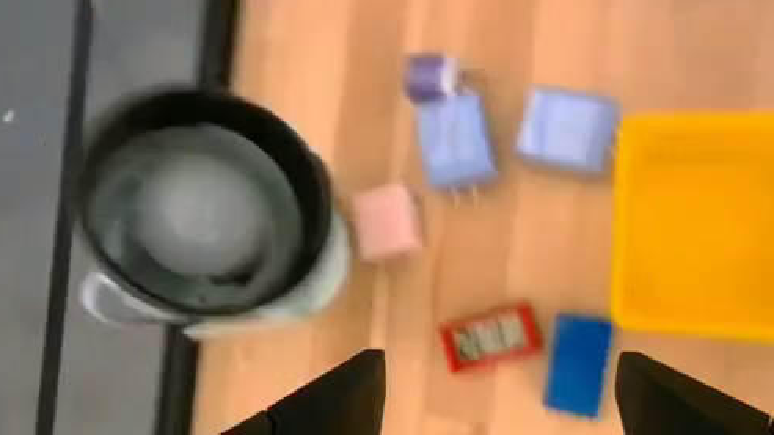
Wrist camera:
- In the photo, does the blue block at [581, 365] lie right or left of the pinkish white block at [387, 220]?
= right
- Considering only the image's vertical axis, to reach the pinkish white block at [387, 220], which way does the blue block at [581, 365] need to move?
= up
- To get the pinkish white block at [387, 220] to the red packet, which way does it have to go in the frame: down or up?
= down
